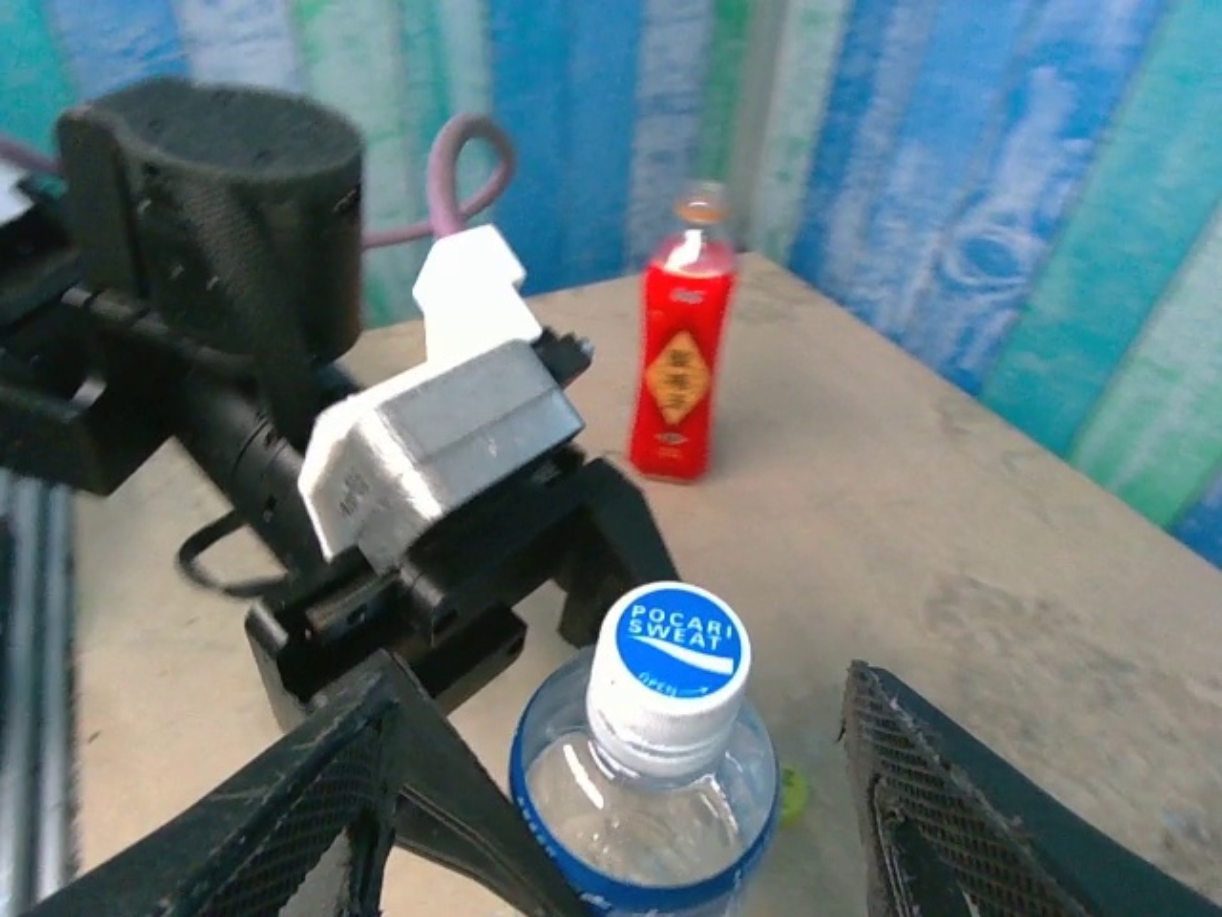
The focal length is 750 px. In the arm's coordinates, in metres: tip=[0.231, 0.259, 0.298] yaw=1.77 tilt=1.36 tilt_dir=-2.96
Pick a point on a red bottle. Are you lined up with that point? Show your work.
Red bottle: pixel (684, 363)
Going straight down, the gripper lands: below the image
Error right in the image ≈ 0.056 m
Error up in the image ≈ 0.366 m
Image right, in the arm's axes = (cos(yaw), sin(yaw)) = (cos(1.77), sin(1.77)) = (-0.198, 0.980)
Image up, in the arm's axes = (-sin(yaw), cos(yaw)) = (-0.980, -0.198)
Move = error right * image right + error up * image up = 0.056 * (-0.198, 0.980) + 0.366 * (-0.980, -0.198) = (-0.370, -0.018) m
Goal = tip + move = (0.231, 0.259) + (-0.370, -0.018) = (-0.139, 0.241) m
Length of the move = sqrt((-0.370)^2 + (-0.018)^2) = 0.370 m
Lined up (within 0.02 m)? 0.370 >= 0.02, so no
